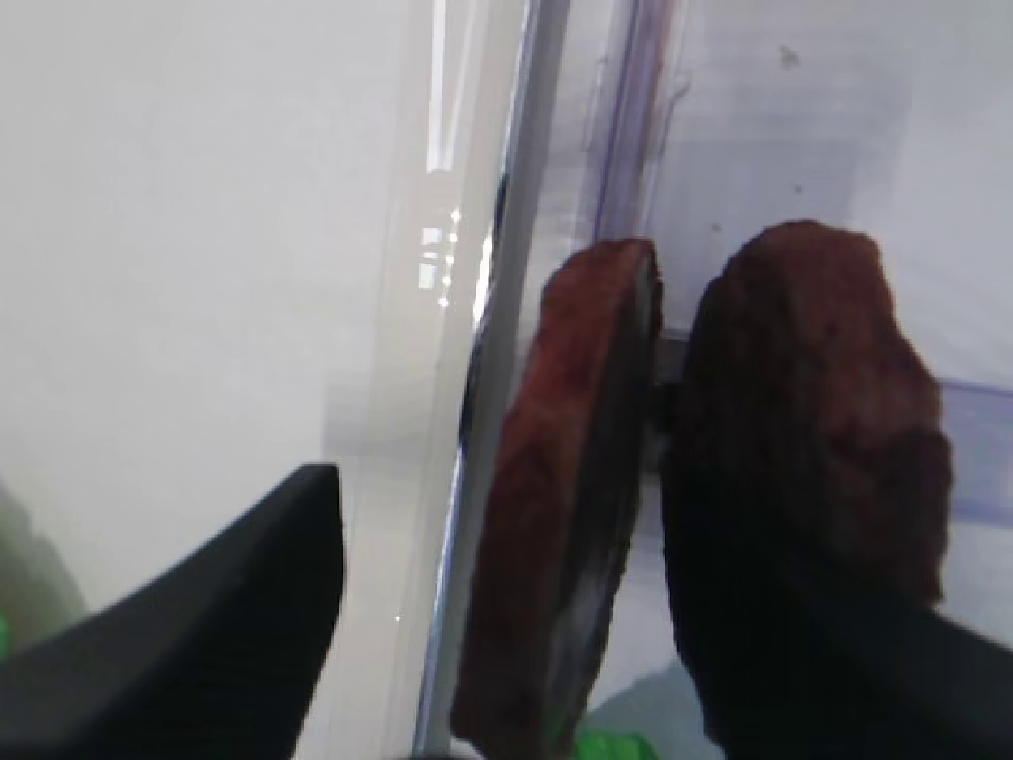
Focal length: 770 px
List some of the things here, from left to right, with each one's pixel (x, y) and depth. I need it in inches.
- dark red block: [561, 505], 4.0 in
- clear plastic container: [888, 121], 7.0 in

